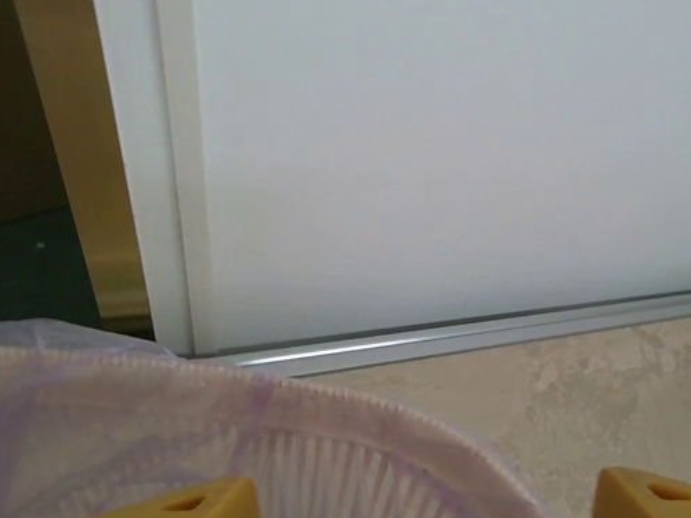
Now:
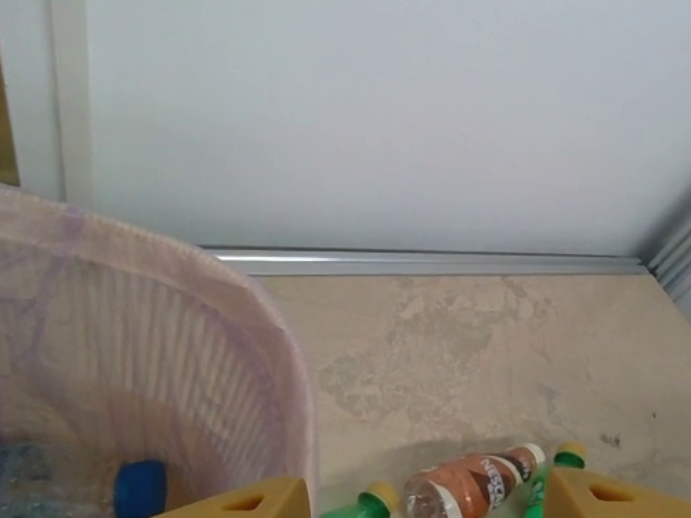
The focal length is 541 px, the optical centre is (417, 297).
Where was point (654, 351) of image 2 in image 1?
out of view
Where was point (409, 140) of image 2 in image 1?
[518, 200]
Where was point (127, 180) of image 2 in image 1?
[246, 285]
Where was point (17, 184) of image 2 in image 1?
[148, 305]
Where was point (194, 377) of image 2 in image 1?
out of view
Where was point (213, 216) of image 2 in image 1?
[328, 306]
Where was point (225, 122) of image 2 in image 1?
[336, 214]
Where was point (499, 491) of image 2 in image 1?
out of view
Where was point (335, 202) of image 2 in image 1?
[447, 274]
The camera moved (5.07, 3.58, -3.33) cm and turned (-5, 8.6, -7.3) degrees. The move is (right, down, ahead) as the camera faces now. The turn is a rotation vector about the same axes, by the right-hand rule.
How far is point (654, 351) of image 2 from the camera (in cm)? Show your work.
Same point in image 1: out of view, so can't triangulate
Depth by eye ~ 81.0 cm
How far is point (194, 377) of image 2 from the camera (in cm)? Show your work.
Same point in image 1: out of view, so can't triangulate
Depth by eye ~ 24.7 cm
